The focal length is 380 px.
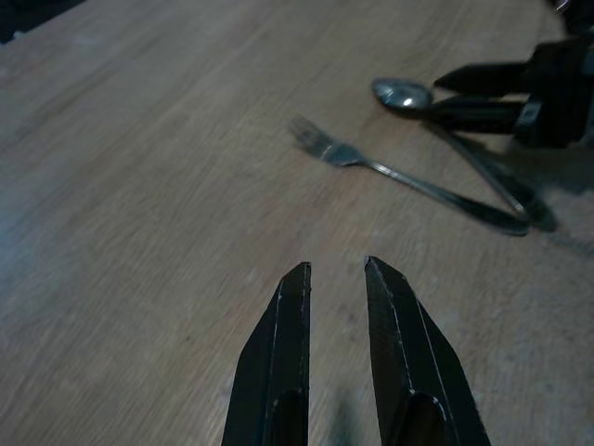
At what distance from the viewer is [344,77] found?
346mm

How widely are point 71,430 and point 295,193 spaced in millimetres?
178

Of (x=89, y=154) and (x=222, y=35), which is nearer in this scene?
(x=89, y=154)

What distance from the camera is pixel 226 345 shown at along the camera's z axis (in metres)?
0.199

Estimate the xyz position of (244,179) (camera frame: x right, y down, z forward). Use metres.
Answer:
(-0.039, -0.029, 0.272)

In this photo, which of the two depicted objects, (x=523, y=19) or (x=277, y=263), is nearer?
(x=277, y=263)

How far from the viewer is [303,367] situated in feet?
0.230

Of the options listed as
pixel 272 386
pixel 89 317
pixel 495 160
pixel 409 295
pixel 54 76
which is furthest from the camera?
pixel 54 76

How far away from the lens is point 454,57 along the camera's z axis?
36.1 cm

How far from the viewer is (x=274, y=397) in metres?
0.064

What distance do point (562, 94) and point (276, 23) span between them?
0.305 metres

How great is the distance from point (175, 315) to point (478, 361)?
0.159m

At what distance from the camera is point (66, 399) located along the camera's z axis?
0.187 meters

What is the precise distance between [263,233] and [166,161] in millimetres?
106

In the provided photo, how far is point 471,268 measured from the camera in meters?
0.219

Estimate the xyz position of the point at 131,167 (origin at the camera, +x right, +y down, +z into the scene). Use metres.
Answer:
(-0.128, -0.040, 0.287)

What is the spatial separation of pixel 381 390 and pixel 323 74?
321 millimetres

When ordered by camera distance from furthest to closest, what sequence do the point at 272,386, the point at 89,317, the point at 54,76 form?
the point at 54,76
the point at 89,317
the point at 272,386

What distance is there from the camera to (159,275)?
0.227 meters

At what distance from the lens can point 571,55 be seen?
222 millimetres

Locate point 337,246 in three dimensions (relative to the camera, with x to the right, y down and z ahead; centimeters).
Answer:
(2.3, 1.6, 23.3)

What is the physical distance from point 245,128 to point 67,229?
0.148 metres

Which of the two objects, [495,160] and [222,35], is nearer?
[495,160]
